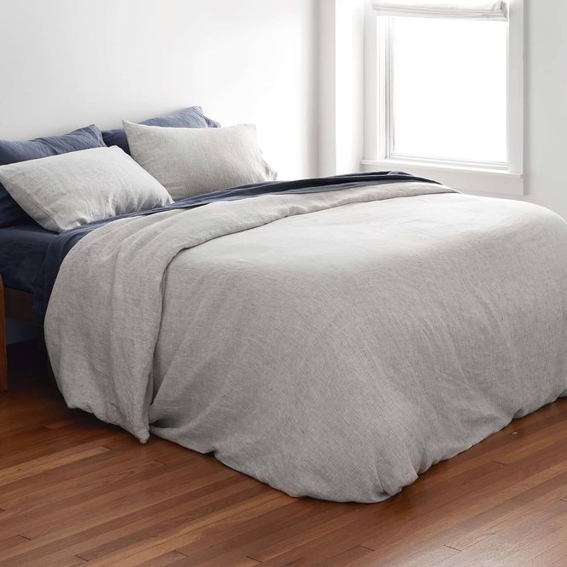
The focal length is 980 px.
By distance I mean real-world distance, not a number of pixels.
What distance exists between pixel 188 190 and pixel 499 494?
221 cm

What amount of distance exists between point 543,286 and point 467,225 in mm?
336

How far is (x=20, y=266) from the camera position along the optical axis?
3.82 meters

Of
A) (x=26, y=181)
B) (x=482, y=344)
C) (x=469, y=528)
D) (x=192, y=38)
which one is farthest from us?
(x=192, y=38)

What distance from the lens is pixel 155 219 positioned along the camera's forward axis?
11.6 ft

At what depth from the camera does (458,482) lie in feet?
9.35

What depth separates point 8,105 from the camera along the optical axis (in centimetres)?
434

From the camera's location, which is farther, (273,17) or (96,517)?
(273,17)

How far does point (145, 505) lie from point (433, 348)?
961 millimetres

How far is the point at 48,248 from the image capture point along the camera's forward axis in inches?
144

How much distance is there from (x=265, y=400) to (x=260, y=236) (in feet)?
2.26

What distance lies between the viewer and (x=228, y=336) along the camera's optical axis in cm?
296

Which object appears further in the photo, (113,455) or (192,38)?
(192,38)

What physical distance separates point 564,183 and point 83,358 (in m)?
2.77

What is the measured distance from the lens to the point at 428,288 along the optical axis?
3053 millimetres

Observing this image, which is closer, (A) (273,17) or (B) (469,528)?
(B) (469,528)

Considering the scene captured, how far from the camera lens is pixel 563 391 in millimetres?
3503

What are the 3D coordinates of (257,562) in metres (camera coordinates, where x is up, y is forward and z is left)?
(-0.68, 2.40, 0.06)

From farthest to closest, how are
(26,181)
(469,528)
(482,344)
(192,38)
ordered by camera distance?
(192,38) → (26,181) → (482,344) → (469,528)

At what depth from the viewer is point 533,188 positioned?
5163 mm

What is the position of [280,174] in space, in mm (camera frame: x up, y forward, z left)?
(630, 5685, 17)

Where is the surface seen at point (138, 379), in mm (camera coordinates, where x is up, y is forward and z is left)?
(-312, 3191, 470)

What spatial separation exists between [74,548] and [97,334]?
1014mm
